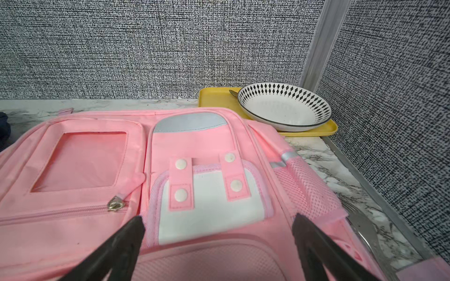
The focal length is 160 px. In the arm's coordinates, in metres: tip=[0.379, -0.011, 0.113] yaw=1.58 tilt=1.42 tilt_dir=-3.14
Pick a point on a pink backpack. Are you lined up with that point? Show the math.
Pink backpack: at (200, 170)
Going straight down, the gripper lands at: (220, 258)
Gap right in the image ≈ -0.022 m
Gap up in the image ≈ 0.074 m
Image right, in the arm's axes = (cos(yaw), sin(yaw)) = (cos(1.58), sin(1.58)) = (-0.009, 1.000)
Image up, in the arm's axes = (-sin(yaw), cos(yaw)) = (-1.000, -0.009)
Move = gap right × image right + gap up × image up = -0.022 × (-0.009, 1.000) + 0.074 × (-1.000, -0.009) = (-0.074, -0.023) m
New position = tip + move = (0.379, -0.011) + (-0.074, -0.023) = (0.305, -0.034) m
Distance to move = √((-0.074)² + (-0.023)²) = 0.077 m
Lined up (within 0.02 m)? 0.077 ≥ 0.02, so no
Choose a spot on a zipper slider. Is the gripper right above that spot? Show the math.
Zipper slider: at (116, 203)
Going straight down, the gripper lands at: (220, 258)
Gap right in the image ≈ -0.094 m
Gap up in the image ≈ 0.036 m
Image right, in the arm's axes = (cos(yaw), sin(yaw)) = (cos(1.58), sin(1.58)) = (-0.009, 1.000)
Image up, in the arm's axes = (-sin(yaw), cos(yaw)) = (-1.000, -0.009)
Move = gap right × image right + gap up × image up = -0.094 × (-0.009, 1.000) + 0.036 × (-1.000, -0.009) = (-0.035, -0.094) m
New position = tip + move = (0.379, -0.011) + (-0.035, -0.094) = (0.344, -0.105) m
Distance to move = √((-0.035)² + (-0.094)²) = 0.100 m
Lined up (within 0.02 m)? 0.100 ≥ 0.02, so no
